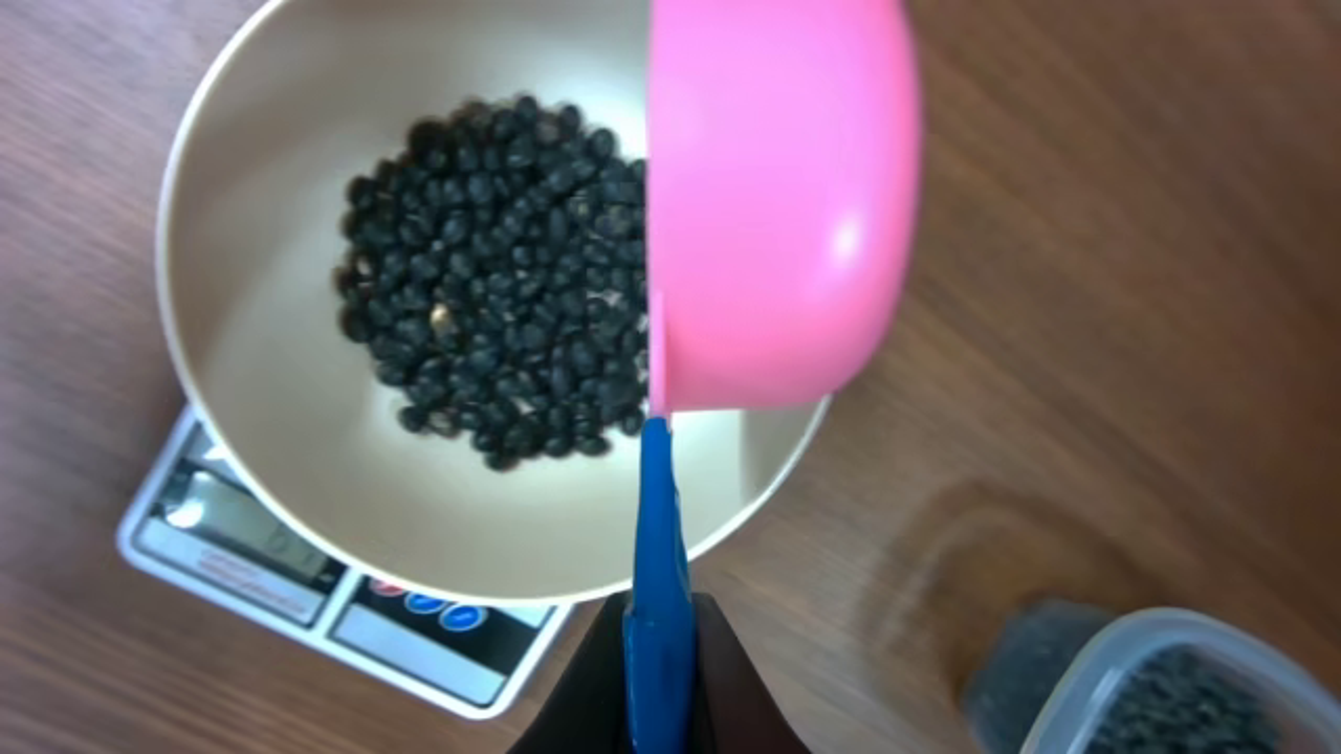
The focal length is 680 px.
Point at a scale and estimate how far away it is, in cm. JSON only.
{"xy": [453, 650], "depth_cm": 25.6}
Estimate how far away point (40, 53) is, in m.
0.230
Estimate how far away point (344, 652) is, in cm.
25.1
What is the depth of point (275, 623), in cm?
24.5
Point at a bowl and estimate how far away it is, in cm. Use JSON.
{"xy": [338, 70], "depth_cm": 17.7}
